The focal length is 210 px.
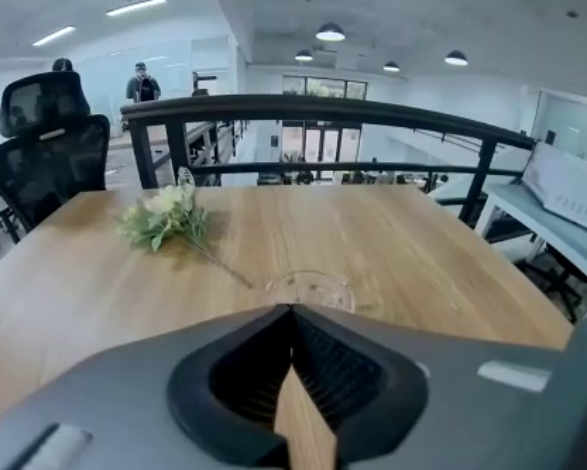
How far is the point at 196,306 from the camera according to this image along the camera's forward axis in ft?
0.976

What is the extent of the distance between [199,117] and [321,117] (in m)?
0.396

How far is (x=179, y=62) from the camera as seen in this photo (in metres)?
3.361

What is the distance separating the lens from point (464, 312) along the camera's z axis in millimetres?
286

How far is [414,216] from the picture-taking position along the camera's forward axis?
0.534 m

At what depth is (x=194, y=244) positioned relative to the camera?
0.407m

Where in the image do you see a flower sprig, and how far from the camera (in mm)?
[170,220], 362 mm

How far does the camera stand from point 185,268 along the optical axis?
35.5 centimetres

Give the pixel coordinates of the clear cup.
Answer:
(311, 290)

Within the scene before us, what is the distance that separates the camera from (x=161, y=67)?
129.28 inches

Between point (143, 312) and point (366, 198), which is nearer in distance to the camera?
point (143, 312)

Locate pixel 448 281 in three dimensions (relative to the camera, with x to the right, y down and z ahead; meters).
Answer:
(0.282, 0.093, 0.343)

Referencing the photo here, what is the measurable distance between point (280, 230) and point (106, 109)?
5.742 m

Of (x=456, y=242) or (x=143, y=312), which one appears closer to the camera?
(x=143, y=312)

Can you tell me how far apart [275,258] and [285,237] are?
6.6 centimetres

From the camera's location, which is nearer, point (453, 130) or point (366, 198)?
point (366, 198)

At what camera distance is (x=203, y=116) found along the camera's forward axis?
1.895 feet

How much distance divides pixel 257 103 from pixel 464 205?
1.202 meters

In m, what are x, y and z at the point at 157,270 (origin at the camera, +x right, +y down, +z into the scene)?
(-0.240, 0.068, 0.345)
